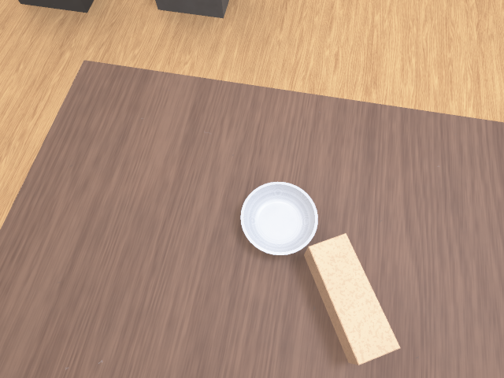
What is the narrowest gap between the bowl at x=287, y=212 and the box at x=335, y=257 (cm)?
0.4
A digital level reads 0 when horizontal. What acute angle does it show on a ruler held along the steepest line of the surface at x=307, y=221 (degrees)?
46
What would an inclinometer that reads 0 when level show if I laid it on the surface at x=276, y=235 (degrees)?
1
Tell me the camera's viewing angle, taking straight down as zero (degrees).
23
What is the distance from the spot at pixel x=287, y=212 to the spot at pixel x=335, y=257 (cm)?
7.8
